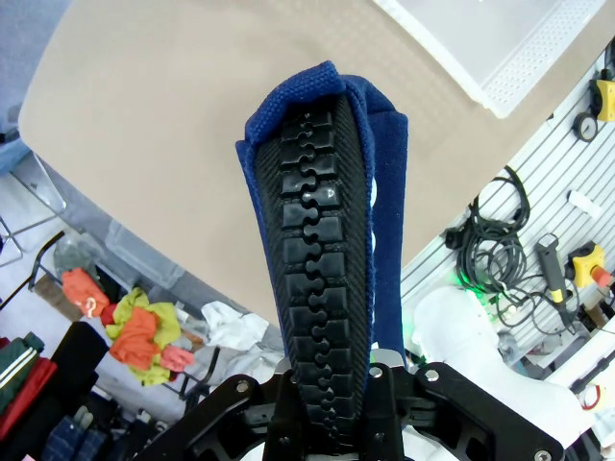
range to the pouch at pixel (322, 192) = 0.077 meters
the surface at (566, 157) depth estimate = 0.545 meters
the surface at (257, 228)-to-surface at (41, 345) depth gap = 0.470 meters
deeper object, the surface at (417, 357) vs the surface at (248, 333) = The surface at (248, 333)
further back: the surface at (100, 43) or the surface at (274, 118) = The surface at (100, 43)
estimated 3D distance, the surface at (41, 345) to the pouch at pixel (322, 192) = 1.325 meters
